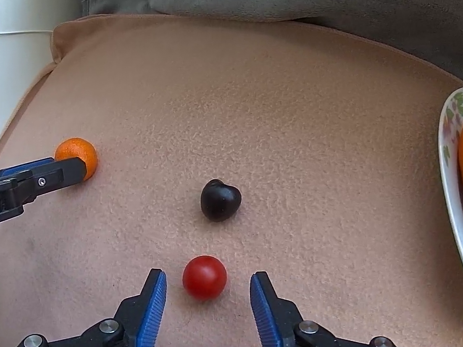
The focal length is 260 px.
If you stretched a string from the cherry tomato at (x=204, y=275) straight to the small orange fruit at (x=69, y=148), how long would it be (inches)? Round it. Approx. 6 inches.
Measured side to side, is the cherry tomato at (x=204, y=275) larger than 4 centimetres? No.
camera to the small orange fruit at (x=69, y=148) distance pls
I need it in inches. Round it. Approx. 7 inches.
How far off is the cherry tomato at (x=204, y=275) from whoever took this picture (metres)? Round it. Approx. 0.13 metres.
